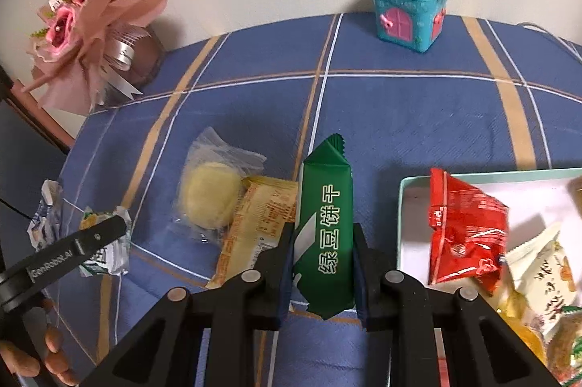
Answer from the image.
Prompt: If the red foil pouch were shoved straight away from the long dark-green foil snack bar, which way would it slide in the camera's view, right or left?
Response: right

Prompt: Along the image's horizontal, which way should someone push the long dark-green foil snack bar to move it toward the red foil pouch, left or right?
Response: right

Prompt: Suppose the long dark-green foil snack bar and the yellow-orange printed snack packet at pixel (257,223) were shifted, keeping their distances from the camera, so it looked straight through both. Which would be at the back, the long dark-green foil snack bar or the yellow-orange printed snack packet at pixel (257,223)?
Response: the yellow-orange printed snack packet

